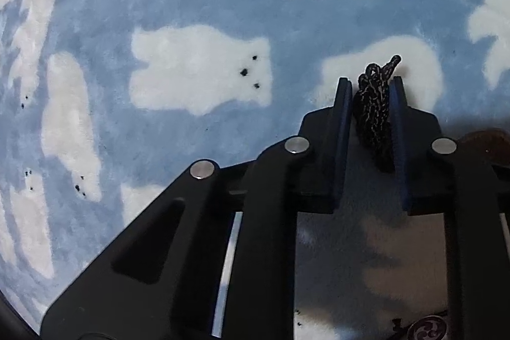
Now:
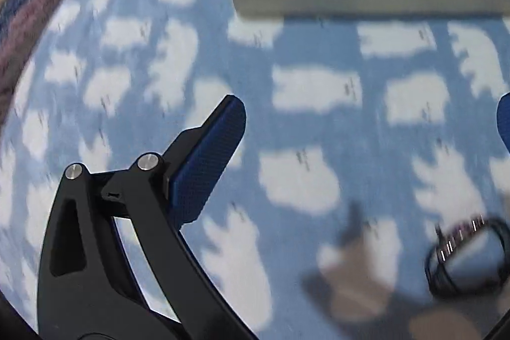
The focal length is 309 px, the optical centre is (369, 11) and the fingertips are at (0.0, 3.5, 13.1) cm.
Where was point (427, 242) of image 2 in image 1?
out of view
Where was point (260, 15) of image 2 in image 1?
out of view
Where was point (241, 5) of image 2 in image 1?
out of view
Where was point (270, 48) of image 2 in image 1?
out of view
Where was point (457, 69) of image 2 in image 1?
[463, 27]
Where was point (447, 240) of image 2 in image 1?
out of view
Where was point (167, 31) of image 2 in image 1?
out of view
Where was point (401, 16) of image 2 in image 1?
out of view
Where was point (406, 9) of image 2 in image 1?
out of view
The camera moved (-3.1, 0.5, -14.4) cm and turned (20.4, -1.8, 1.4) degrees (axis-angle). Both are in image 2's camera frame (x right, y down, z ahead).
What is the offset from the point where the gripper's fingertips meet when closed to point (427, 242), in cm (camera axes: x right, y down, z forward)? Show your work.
Match in image 1: out of view, so can't triangulate
Estimated depth ≈ 16.8 cm
Right of the camera ≈ 4.1 cm
Down from the camera ≈ 16.1 cm
Offset = (right, down, depth) − fingertips = (4.1, 16.1, 16.8) − (0.0, 3.5, 13.1) = (4.1, 12.6, 3.7) cm
Is that point where the fingertips would close? no
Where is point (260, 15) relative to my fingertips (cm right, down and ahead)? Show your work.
Match in image 1: out of view, so can't triangulate
Estimated depth ≈ 29.7 cm
Right of the camera ≈ -10.9 cm
Down from the camera ≈ 0.4 cm
Offset = (right, down, depth) − fingertips = (-10.9, 0.4, 29.7) − (0.0, 3.5, 13.1) = (-10.9, -3.1, 16.6) cm
Is that point where the fingertips would close? no
